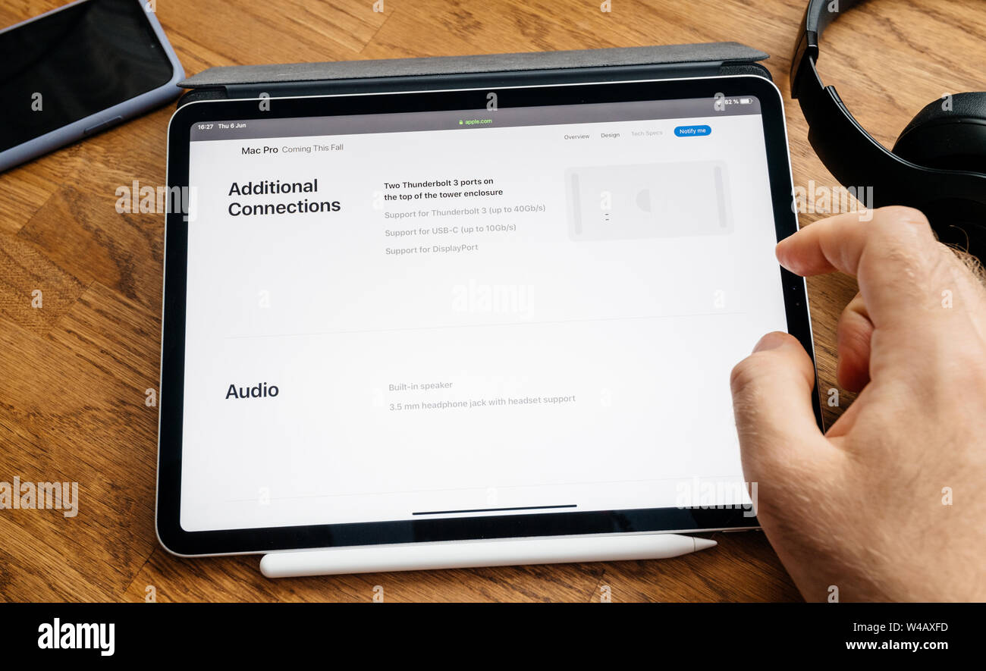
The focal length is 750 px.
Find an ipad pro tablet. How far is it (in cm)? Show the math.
Pixel: (467, 312)
Endpoints: (161, 371), (792, 229)
Size in pixels = √((792 - 161)² + (371 - 229)²) = 647 px
Real size ≈ 24.8 cm
Depth = focal length × real size / size in pixels = 750 × 24.8 / 647 = 28.7 cm
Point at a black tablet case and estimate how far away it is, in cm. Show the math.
Pixel: (474, 72)
Endpoints: (183, 87), (765, 58)
Size in pixels = √((765 - 183)² + (87 - 58)²) = 583 px
Real size ≈ 23.9 cm
Depth = focal length × real size / size in pixels = 750 × 23.9 / 583 = 30.7 cm
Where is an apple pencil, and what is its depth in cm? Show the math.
Pixel: (477, 553)
Endpoints: (260, 565), (714, 541)
Size in pixels = √((714 - 260)² + (565 - 541)²) = 455 px
Real size ≈ 16.8 cm
Depth = focal length × real size / size in pixels = 750 × 16.8 / 455 = 27.7 cm
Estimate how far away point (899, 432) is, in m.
0.215
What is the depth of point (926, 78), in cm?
32.2
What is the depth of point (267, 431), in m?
0.283
